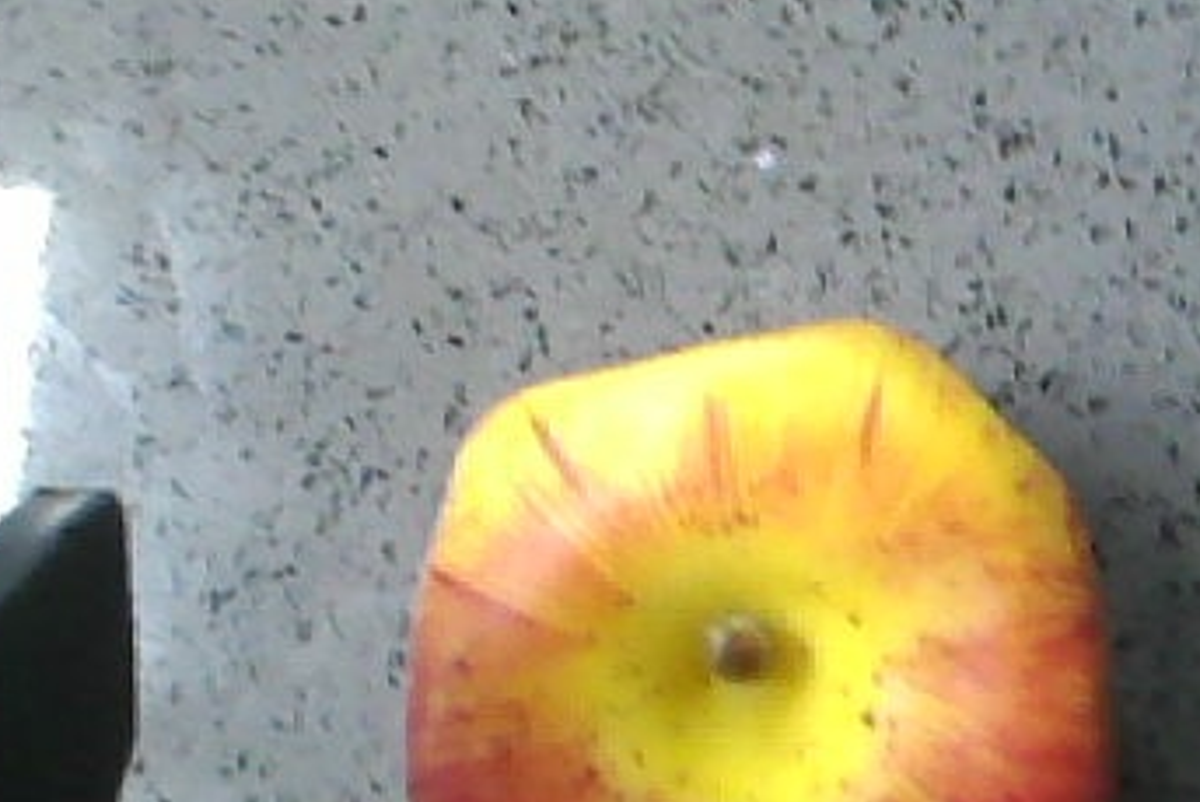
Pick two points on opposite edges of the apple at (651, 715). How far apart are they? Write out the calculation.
Physical span ≈ 5.9 cm
Endpoints: (406, 733), (1107, 683)
Apparent span = √((1107 − 406)² + (733 − 683)²) = 703 px
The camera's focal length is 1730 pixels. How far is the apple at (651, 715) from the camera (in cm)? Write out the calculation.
Depth = focal length × physical span / apparent span = 1730 × 5.9 / 703 = 14.5 cm
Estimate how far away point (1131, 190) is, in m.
0.221
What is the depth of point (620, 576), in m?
0.148
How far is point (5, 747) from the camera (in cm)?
9.8
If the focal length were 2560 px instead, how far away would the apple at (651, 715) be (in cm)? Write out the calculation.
Depth = focal length × physical span / apparent span = 2560 × 5.9 / 703 = 21.5 cm
